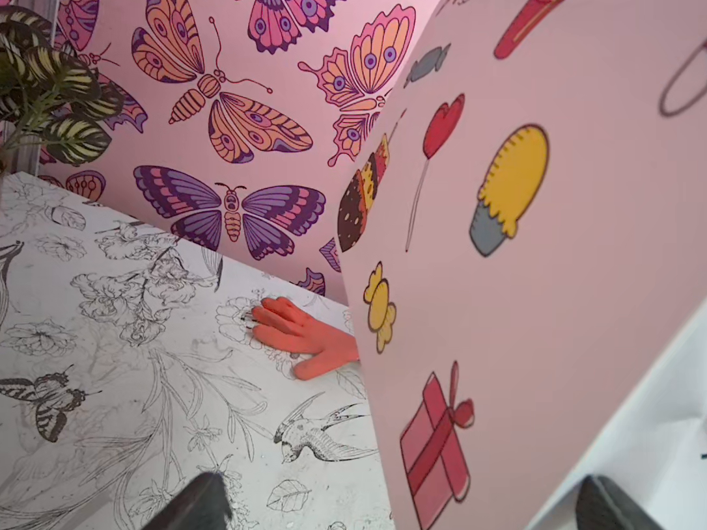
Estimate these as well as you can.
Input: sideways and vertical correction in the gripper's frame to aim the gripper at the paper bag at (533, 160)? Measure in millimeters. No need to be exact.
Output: 30 right; 59 up
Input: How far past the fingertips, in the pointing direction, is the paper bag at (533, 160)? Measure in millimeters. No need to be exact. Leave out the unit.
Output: 39
